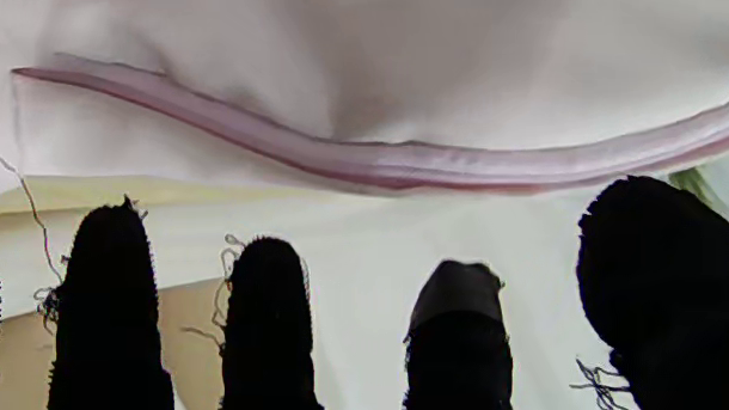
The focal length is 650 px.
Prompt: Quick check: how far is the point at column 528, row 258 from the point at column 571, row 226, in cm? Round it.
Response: Approx. 11 centimetres.

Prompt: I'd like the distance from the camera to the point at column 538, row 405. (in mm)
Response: Approx. 603 millimetres.

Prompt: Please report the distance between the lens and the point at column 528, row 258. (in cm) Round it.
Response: Approx. 70 centimetres.

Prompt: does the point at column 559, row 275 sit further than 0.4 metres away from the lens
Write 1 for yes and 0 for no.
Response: 1

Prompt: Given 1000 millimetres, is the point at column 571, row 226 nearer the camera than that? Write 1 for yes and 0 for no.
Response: 1

